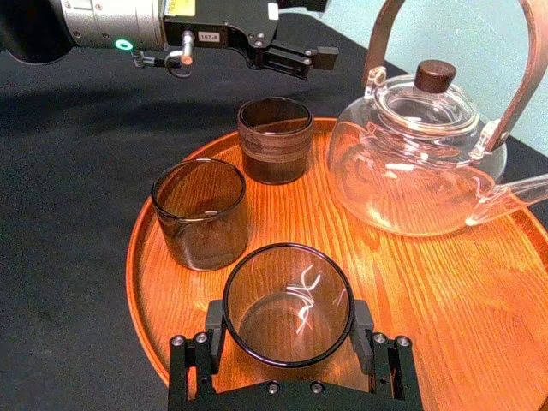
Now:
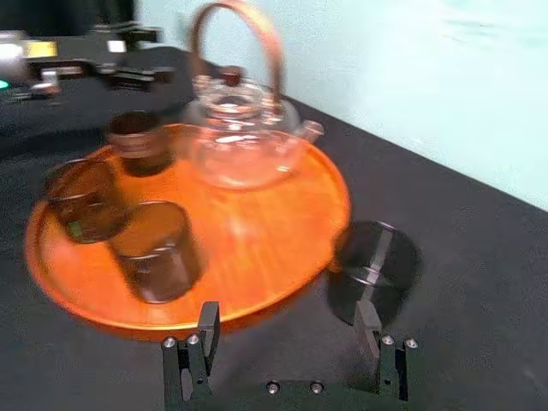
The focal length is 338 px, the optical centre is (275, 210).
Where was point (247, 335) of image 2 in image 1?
out of view
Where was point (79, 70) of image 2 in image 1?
[222, 38]
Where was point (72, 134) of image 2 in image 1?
[191, 106]
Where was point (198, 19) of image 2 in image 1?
out of view
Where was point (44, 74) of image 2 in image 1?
[184, 39]
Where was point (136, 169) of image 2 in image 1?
[261, 173]
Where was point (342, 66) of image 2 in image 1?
out of view
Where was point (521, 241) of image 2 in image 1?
out of view
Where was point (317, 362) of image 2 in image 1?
out of view
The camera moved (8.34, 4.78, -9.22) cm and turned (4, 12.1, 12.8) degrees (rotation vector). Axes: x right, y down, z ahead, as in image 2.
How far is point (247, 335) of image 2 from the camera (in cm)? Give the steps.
Same point in image 1: out of view, so can't triangulate
Depth: about 26.5 cm
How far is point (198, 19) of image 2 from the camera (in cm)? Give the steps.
Same point in image 1: out of view, so can't triangulate
Depth: about 34.7 cm
